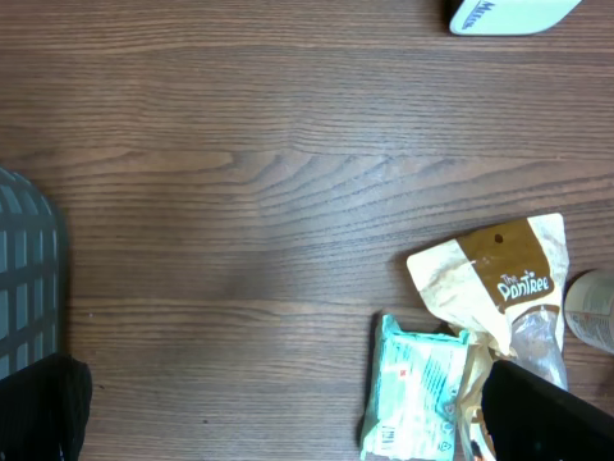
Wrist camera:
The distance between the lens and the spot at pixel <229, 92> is 340 mm.
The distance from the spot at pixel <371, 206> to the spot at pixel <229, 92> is 151 mm.
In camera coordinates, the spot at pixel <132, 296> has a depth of 336 mm.
